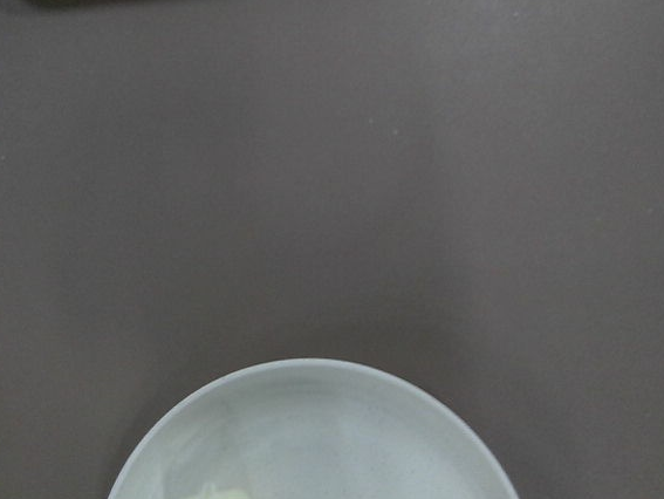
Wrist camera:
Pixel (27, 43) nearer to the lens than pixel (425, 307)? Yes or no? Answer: no
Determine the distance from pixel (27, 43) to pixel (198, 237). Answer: Straight line: 16.4 centimetres.
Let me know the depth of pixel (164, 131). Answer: I'd say 30.4 centimetres.
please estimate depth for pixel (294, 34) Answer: Somewhere near 30.4 centimetres.
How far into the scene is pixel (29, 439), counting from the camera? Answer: Roughly 28.4 centimetres from the viewpoint.
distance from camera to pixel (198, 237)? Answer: The depth is 29.2 centimetres.
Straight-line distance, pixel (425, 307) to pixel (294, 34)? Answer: Somewhere around 16.7 centimetres.
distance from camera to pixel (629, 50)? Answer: 28.2 centimetres.
